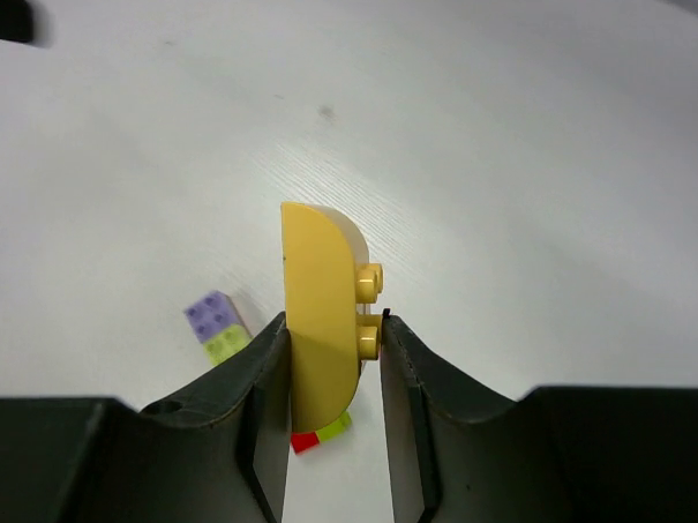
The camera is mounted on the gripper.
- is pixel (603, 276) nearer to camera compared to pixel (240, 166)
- Yep
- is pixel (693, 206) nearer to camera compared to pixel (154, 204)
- Yep
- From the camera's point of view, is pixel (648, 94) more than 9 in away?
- Yep
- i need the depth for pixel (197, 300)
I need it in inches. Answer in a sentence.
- That's 15.3 in.
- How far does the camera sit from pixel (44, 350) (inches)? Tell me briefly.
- Roughly 15.5 in from the viewpoint.
